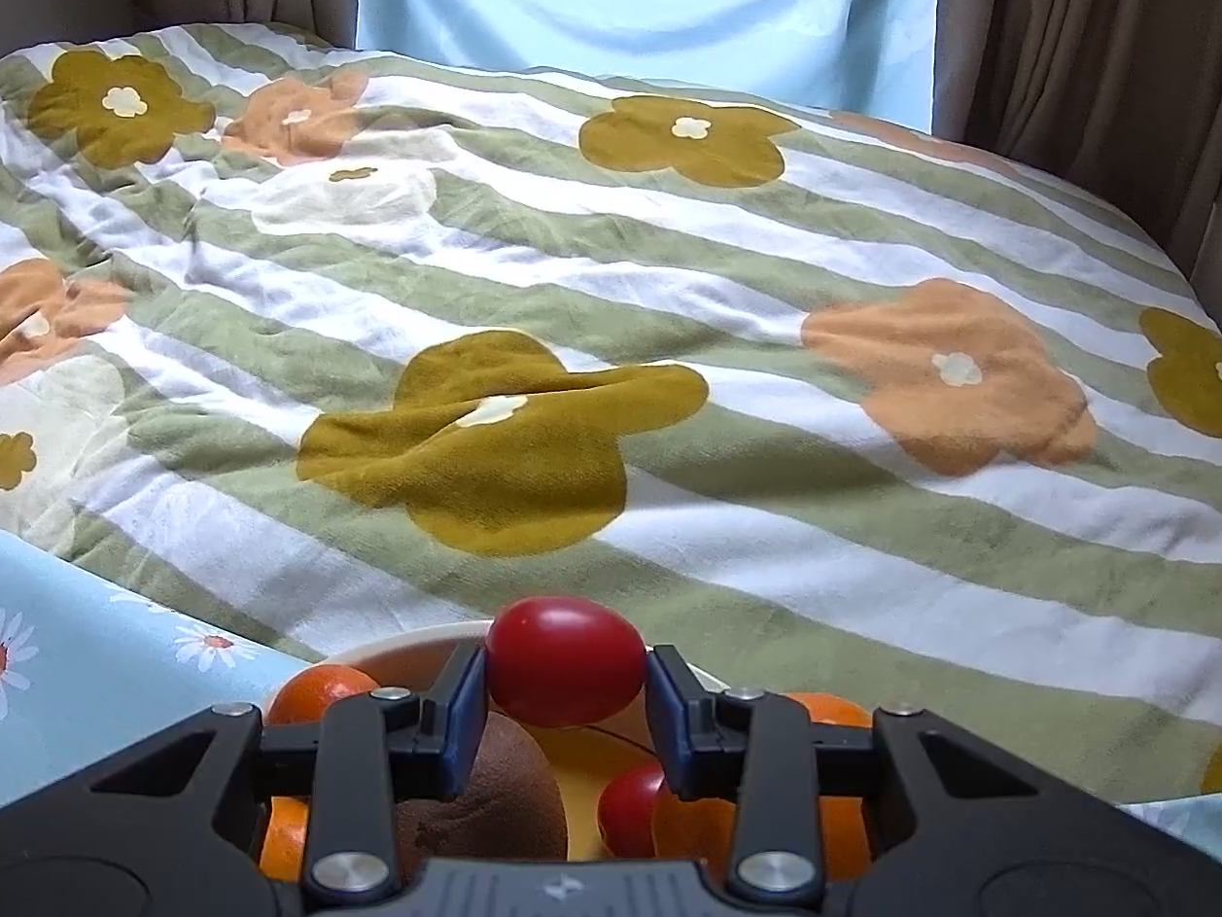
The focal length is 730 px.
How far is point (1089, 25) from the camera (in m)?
0.732
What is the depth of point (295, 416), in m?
0.574
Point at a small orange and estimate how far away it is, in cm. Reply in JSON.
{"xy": [296, 692], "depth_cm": 17.2}
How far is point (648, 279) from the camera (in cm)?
66.6
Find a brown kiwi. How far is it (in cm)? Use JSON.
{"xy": [506, 816], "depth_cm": 16.7}
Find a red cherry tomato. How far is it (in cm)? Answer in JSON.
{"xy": [565, 662], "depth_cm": 13.5}
